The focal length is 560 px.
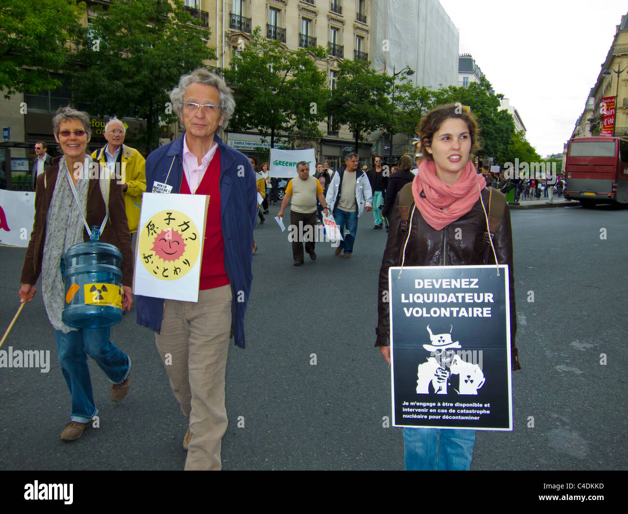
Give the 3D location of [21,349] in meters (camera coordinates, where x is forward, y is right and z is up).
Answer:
(4.79, -2.51, -0.80)

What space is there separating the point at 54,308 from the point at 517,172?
3135 centimetres

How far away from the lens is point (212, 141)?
292 cm

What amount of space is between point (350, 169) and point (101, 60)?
18.4 metres

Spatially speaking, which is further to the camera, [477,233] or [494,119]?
[494,119]

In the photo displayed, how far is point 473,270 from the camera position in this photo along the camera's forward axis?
2.19 meters

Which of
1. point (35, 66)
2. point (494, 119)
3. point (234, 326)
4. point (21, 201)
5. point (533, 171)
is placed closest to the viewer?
point (234, 326)

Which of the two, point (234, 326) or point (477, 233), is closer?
point (477, 233)

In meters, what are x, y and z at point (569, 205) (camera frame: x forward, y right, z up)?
(31.38, 14.42, 2.91)

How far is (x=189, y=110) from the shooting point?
283 cm

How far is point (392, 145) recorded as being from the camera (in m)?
42.3

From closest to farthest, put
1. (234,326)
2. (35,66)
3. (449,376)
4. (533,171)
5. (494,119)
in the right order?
(449,376), (234,326), (35,66), (533,171), (494,119)

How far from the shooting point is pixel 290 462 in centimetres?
299

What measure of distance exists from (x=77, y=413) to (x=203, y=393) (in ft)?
3.54

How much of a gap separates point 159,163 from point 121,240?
804 millimetres

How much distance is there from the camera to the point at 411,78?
44.0m

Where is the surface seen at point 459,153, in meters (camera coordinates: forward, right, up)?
(2.38, 0.62, 0.44)

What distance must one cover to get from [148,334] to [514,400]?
328 centimetres

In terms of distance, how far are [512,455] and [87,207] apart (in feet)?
9.23

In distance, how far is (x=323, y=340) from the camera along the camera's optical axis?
5176 mm

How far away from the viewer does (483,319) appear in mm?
2168

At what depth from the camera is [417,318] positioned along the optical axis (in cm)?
220

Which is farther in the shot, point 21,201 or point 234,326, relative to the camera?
point 21,201
